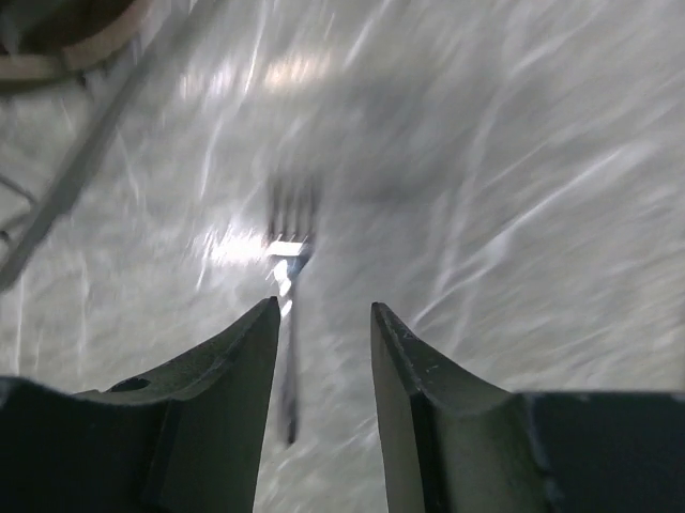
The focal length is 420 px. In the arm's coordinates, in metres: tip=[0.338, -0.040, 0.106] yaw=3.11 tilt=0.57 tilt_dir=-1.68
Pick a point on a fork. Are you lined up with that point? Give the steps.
Fork: at (293, 197)
Where the gripper would land: (324, 238)
Gap right in the picture ~ -0.017 m
Gap up in the picture ~ 0.024 m
Picture right, in the arm's axes = (cos(yaw), sin(yaw)) = (cos(3.11), sin(3.11)) = (-1.000, 0.032)
Picture up, in the arm's axes = (-sin(yaw), cos(yaw)) = (-0.032, -1.000)
Move = gap right * picture right + gap up * picture up = -0.017 * (-1.000, 0.032) + 0.024 * (-0.032, -1.000) = (0.016, -0.025) m
Target = tip + move = (0.338, -0.040) + (0.016, -0.025) = (0.354, -0.065) m
Length of the move = sqrt(0.016**2 + (-0.025)**2) = 0.030 m
Lined up (within 0.02 m)? 0.030 >= 0.02, so no
